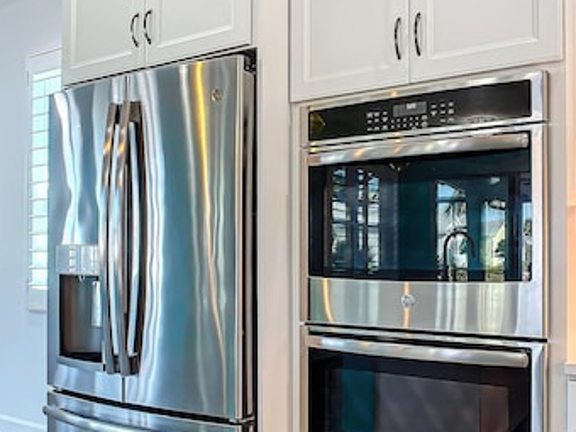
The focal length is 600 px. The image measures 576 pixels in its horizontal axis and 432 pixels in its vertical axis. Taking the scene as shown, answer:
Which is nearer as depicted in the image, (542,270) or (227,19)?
(542,270)

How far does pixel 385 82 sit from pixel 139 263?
99 cm

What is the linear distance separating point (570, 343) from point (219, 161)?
1.15m

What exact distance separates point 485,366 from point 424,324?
210mm

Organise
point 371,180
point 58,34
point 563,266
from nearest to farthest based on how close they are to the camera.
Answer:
point 563,266 < point 371,180 < point 58,34

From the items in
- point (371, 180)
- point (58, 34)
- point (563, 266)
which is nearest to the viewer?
point (563, 266)

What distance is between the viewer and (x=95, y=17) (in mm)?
2359

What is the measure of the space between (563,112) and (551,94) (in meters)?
0.06

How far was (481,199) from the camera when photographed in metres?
1.63

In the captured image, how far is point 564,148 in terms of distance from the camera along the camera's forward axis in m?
1.53

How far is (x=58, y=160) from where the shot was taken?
2.34 metres

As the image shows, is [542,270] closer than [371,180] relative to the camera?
Yes

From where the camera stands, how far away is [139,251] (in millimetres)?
2043

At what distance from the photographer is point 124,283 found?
2059mm

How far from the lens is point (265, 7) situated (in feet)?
6.42

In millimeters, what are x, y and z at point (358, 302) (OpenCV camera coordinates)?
(222, 271, 1833)

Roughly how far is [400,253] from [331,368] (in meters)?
0.45

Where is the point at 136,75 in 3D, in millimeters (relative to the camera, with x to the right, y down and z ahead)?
(-502, -467, 2109)

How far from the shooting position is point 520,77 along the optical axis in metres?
1.60

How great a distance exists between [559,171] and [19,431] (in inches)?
146

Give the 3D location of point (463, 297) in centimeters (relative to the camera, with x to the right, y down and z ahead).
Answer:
(49, 23, 163)

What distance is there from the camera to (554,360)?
150 centimetres

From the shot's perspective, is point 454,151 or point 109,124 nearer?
point 454,151
